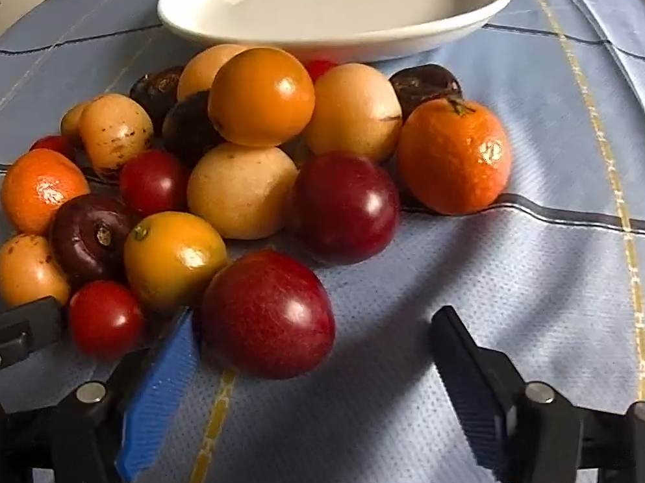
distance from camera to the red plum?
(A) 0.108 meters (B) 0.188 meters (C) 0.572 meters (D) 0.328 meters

A

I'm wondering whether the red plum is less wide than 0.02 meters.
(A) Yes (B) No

B

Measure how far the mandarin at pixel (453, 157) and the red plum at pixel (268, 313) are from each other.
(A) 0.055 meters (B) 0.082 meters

B

